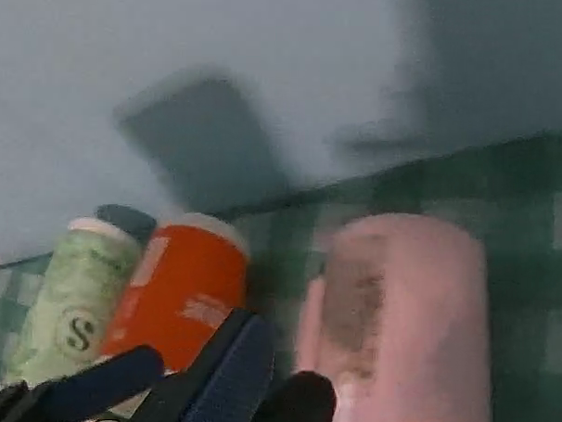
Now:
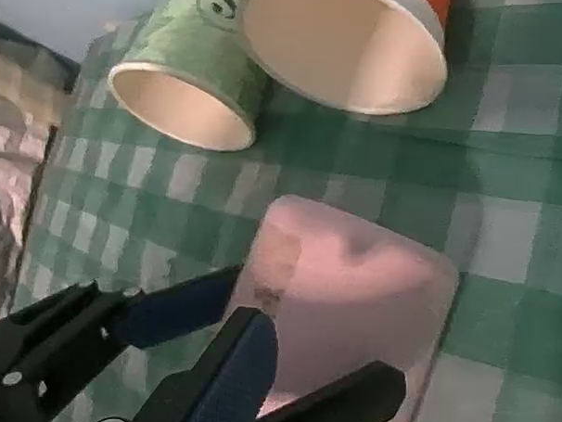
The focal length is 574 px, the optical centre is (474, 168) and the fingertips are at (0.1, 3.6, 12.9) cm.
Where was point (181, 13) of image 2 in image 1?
[43, 347]
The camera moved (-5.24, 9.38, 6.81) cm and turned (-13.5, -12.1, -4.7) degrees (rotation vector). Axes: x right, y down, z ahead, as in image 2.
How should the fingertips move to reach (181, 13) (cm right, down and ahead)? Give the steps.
Same point in image 1: (43, 347)
Lens distortion: too large to triangulate
Estimated depth ~ 24.9 cm
Right of the camera ~ -14.5 cm
Down from the camera ~ -7.7 cm
From the fingertips = (right, down, depth) - fingertips = (-14.5, -7.7, 24.9) - (0.1, 3.6, 12.9) = (-14.6, -11.3, 12.0) cm
Is that point where the fingertips would close? no
